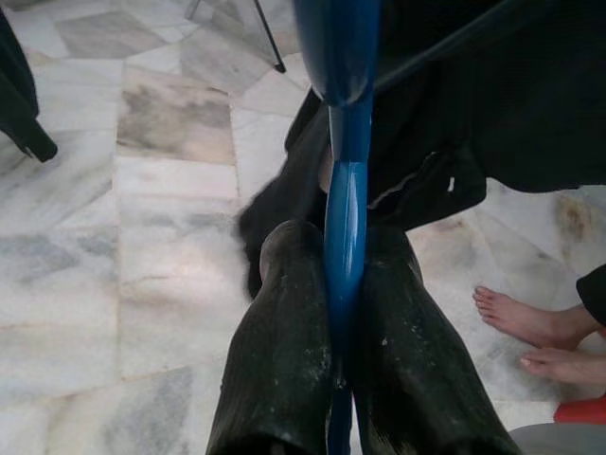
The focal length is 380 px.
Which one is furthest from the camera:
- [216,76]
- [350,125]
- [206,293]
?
[216,76]

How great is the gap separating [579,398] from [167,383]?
2.858 ft

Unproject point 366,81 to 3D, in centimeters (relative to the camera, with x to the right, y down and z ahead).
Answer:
(1.2, -2.6, 6.9)

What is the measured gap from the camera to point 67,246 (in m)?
0.80

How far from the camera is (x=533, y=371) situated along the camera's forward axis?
2.584 ft

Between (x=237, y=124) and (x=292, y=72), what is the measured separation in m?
0.30

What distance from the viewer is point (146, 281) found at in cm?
78.8

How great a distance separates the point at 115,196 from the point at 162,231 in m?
0.15

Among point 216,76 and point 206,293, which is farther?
point 216,76

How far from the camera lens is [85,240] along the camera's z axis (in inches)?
31.97

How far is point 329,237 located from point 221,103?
1102 mm

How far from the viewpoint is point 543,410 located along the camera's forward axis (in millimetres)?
798

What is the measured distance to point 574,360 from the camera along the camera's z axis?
0.77 metres

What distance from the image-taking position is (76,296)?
2.458 ft

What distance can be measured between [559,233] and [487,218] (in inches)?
8.20

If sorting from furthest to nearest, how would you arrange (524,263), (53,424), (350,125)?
(524,263), (53,424), (350,125)

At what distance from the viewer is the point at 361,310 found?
71 millimetres

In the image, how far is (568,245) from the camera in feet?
3.32

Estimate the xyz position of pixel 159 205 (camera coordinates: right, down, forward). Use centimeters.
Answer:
(-33.4, -5.2, 88.3)

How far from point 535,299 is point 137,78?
4.007 ft

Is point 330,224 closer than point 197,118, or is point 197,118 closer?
point 330,224

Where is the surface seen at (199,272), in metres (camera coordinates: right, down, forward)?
(-0.223, 0.096, 0.816)
